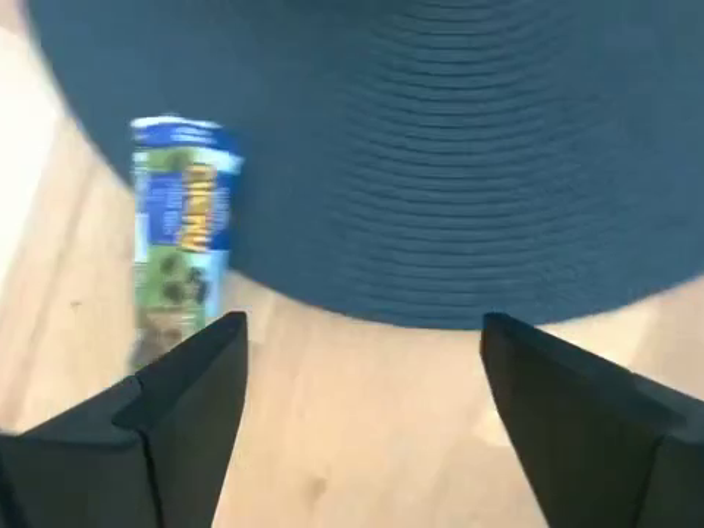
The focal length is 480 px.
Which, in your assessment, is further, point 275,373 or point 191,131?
point 275,373

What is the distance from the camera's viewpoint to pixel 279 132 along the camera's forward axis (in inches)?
7.45

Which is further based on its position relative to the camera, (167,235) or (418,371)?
(418,371)

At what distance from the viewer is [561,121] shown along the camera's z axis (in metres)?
0.186

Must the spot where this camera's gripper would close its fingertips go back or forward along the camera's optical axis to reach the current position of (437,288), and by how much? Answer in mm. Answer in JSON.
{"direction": "forward", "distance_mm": 79}

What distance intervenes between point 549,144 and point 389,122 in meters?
0.062

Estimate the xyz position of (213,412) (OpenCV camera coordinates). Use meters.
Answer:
(-0.024, 0.026, 0.080)

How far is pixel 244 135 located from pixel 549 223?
0.412ft

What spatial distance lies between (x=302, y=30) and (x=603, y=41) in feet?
0.381

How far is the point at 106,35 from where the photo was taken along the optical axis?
0.190 meters

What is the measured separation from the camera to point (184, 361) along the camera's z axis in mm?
78

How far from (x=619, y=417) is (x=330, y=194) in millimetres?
141

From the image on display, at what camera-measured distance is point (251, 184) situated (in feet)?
0.624

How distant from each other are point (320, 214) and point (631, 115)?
0.125 meters

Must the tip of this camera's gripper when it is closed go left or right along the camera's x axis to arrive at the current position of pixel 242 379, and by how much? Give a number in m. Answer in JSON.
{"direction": "left", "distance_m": 0.026}

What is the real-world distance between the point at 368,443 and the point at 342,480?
0.065 ft

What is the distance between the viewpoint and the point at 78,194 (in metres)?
0.198

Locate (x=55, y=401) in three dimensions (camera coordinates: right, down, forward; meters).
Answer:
(-0.134, 0.062, 0.203)

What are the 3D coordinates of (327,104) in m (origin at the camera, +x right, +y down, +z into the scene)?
(-0.010, -0.064, 0.188)

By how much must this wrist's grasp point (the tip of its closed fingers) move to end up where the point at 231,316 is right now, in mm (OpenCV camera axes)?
(-30, -6, -8)

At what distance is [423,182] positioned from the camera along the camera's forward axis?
188mm

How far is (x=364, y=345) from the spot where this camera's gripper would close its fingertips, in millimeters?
88

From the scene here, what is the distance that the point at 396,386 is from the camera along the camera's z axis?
19.7 centimetres

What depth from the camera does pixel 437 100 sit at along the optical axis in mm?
187
